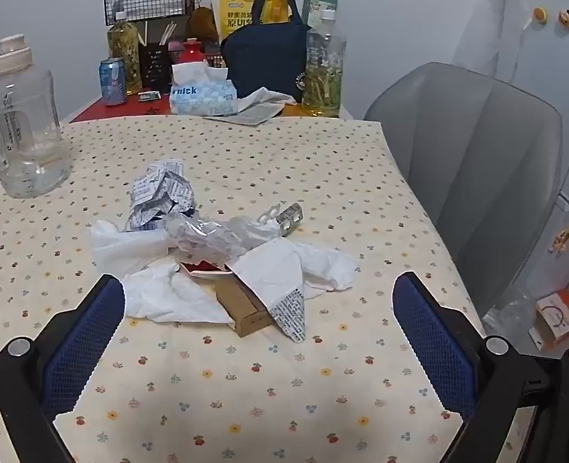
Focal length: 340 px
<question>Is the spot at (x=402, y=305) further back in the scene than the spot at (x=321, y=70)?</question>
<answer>No.</answer>
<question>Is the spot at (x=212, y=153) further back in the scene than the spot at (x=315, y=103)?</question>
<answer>No.</answer>
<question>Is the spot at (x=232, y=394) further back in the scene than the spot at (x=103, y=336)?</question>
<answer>Yes.</answer>
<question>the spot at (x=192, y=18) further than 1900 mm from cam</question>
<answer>No.</answer>
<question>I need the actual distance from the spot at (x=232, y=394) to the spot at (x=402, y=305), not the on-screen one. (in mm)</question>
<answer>165 mm.</answer>
